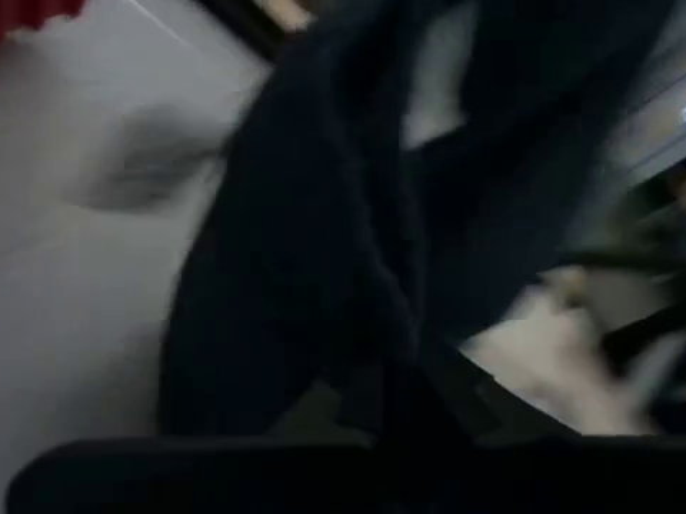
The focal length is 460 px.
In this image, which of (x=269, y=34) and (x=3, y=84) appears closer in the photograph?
(x=3, y=84)

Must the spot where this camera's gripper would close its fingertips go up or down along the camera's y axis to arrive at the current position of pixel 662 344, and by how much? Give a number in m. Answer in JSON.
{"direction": "down", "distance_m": 0.088}

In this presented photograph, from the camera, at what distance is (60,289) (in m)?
0.228

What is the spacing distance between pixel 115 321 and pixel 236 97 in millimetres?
245

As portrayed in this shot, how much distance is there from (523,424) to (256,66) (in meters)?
0.465

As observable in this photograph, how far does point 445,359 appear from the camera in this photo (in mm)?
82

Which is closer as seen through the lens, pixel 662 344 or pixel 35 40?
pixel 35 40

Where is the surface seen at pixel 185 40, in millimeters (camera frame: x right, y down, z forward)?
(-137, -188, 406)

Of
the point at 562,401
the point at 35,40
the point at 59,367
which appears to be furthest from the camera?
the point at 562,401

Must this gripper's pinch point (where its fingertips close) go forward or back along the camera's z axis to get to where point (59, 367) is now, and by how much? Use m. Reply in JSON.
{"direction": "forward", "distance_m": 0.102}

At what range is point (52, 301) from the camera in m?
0.223

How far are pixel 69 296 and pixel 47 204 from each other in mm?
54

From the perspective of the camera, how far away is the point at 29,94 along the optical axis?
274 millimetres

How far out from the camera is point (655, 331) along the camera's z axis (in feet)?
1.834

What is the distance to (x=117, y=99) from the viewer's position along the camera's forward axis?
0.317 metres

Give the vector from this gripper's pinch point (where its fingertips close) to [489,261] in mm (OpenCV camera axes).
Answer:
(27, -19, 17)

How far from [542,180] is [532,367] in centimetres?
35.9

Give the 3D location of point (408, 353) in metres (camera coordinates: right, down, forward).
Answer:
(0.012, 0.018, 0.087)

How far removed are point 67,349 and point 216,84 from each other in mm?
265

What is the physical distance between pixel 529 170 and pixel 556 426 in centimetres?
8.1

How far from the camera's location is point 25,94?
271 millimetres

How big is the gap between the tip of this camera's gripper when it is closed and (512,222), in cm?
4.7

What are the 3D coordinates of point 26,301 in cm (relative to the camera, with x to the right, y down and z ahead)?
(-14.6, 2.1, 21.6)

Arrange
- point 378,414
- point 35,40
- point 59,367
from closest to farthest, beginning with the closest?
1. point 378,414
2. point 59,367
3. point 35,40

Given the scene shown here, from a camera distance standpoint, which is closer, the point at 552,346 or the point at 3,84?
the point at 3,84

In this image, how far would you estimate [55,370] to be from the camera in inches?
8.24

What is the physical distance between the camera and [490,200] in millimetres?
124
